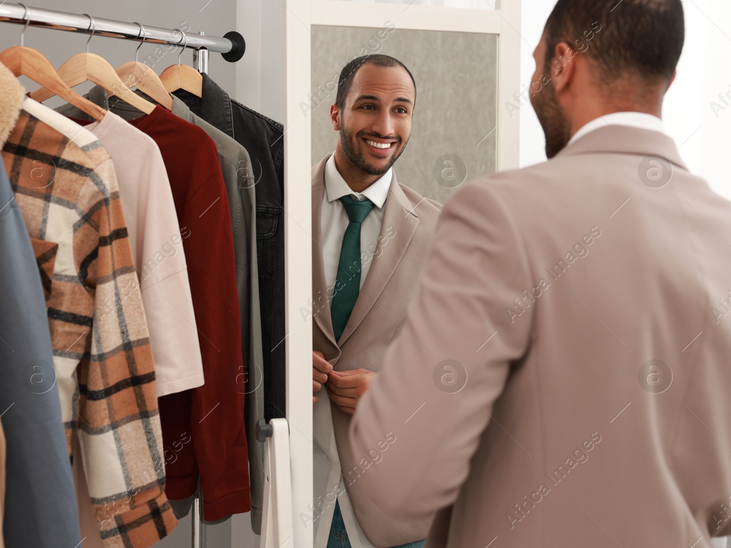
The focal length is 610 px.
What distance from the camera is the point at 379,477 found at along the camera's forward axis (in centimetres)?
61

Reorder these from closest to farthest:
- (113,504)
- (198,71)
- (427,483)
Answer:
(427,483) < (113,504) < (198,71)

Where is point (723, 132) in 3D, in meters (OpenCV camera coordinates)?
(0.61, -0.24, 1.07)

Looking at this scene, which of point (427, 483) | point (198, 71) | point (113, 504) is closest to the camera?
point (427, 483)

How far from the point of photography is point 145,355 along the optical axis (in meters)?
0.96

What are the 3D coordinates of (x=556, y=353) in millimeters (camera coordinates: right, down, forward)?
(188, 78, 613)

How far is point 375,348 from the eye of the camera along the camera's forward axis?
3.19 ft

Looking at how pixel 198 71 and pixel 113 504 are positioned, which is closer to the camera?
pixel 113 504

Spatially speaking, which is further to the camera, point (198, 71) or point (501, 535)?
point (198, 71)

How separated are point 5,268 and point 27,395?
172 millimetres

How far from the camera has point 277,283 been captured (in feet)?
4.03

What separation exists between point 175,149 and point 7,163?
29cm

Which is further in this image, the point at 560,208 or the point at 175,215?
the point at 175,215

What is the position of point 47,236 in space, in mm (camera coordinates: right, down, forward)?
(-480, -57, 911)

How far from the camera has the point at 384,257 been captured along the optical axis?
3.19 ft

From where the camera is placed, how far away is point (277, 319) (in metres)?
1.21

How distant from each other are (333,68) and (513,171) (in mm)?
456

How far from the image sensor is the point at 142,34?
1.25 m

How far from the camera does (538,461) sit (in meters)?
0.64

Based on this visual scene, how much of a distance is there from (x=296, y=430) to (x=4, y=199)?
548 millimetres

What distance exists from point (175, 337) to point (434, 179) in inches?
19.8

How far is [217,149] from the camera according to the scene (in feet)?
3.77

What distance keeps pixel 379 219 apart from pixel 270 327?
1.24 ft
